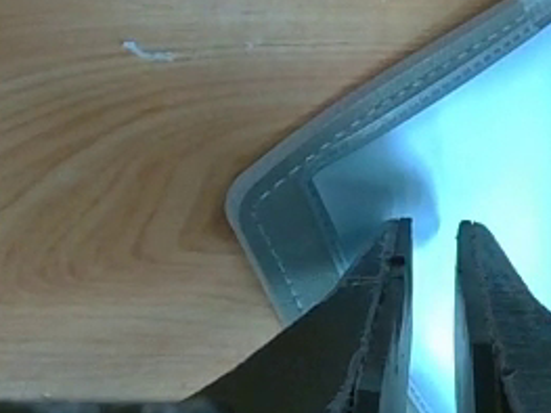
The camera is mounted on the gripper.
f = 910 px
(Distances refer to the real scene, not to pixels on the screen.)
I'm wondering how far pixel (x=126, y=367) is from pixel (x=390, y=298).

2.0 inches

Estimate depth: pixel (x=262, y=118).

5.3 inches

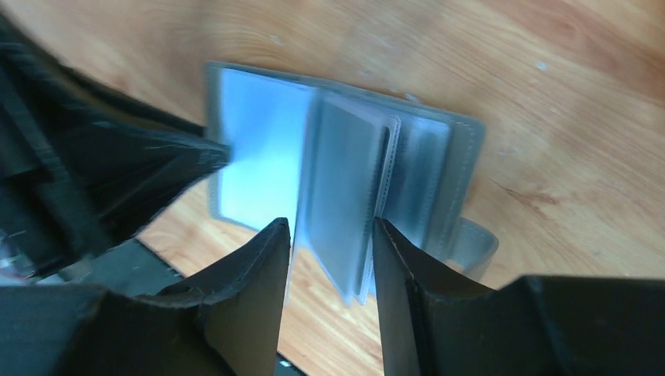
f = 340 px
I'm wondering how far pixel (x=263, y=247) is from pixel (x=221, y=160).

4.2 inches

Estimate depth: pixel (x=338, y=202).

6.9 inches

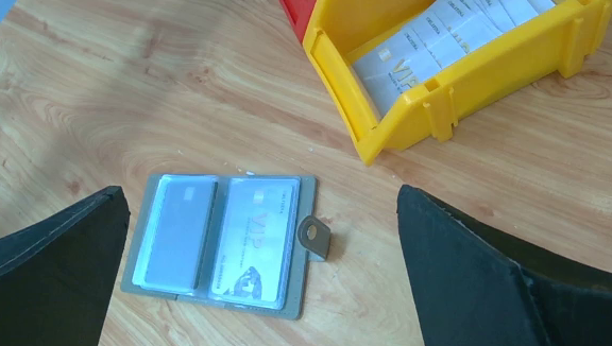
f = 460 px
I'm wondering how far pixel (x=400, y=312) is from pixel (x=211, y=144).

8.1 inches

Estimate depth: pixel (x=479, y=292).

3.8 inches

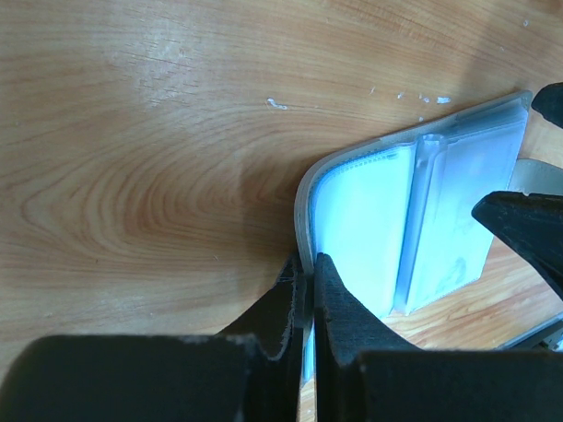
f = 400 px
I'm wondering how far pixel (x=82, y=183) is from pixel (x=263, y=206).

2.1 inches

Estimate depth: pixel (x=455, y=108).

6.4 inches

